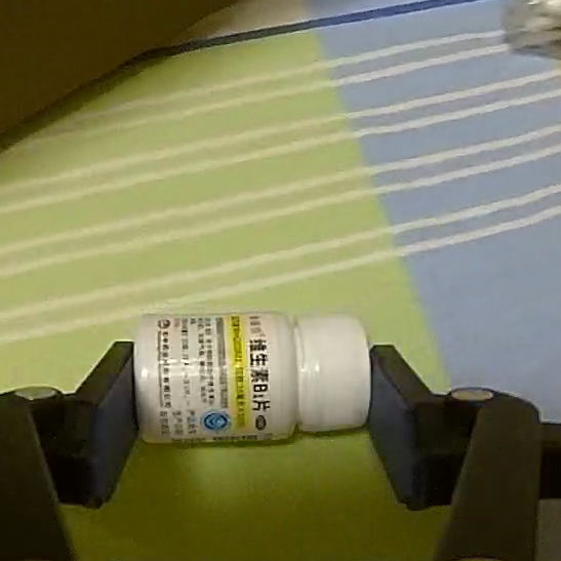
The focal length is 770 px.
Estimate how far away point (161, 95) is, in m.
0.207
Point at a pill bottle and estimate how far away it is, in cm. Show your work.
Pixel: (216, 374)
Opposite edges: (251, 312), (254, 439)
Size in pixels = sqrt((254 - 251)**2 + (439 - 312)**2) = 127 px
Real size ~ 2.5 cm
Distance from the camera = focal length * real size / size in pixels = 770 * 2.5 / 127 = 15.2 cm
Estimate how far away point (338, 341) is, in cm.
14.7
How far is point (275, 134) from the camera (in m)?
0.203
